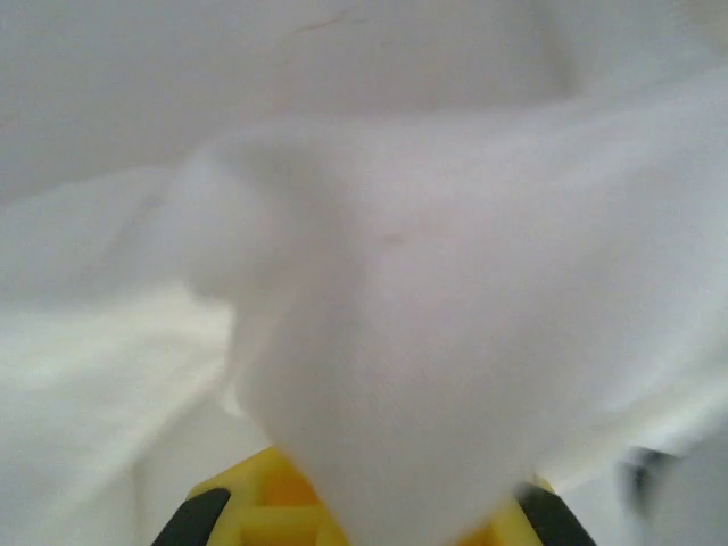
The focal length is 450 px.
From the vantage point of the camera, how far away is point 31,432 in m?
0.17

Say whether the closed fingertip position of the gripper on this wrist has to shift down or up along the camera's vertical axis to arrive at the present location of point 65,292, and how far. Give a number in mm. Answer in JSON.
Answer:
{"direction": "up", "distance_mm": 26}

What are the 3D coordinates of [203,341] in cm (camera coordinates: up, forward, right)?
(-3.2, 20.6, -7.5)

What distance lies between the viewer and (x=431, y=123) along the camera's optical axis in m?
0.32

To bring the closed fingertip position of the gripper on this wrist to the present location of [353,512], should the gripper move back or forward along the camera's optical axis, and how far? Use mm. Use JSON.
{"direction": "back", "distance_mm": 34}

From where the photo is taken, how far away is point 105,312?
7.46 inches

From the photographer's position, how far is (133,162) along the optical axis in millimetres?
219

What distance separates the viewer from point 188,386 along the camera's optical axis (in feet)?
0.65

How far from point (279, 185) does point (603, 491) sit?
0.863ft

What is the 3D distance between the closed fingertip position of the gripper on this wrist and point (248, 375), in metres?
0.13

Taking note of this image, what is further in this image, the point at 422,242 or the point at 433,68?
the point at 433,68

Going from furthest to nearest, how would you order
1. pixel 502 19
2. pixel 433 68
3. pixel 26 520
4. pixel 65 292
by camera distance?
pixel 502 19 → pixel 433 68 → pixel 65 292 → pixel 26 520

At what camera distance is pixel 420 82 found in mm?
325

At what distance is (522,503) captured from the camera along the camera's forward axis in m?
0.06

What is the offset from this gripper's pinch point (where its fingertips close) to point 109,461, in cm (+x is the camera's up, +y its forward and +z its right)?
(-4.1, 8.5, -10.4)

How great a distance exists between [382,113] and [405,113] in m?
0.02

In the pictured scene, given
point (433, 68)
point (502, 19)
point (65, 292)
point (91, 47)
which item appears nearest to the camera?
point (65, 292)

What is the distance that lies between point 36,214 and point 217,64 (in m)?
0.13

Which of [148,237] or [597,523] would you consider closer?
[148,237]

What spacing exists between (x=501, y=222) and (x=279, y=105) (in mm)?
160

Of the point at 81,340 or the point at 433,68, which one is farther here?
the point at 433,68

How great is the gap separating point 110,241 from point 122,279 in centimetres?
2.2

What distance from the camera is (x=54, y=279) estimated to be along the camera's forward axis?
18.9 centimetres

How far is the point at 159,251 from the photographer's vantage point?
20.7cm

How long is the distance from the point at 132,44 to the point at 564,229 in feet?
0.95

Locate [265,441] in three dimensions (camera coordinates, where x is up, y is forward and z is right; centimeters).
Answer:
(-7.8, 20.6, -4.6)

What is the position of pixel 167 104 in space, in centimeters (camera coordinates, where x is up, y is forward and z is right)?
(8.9, 23.5, -10.4)
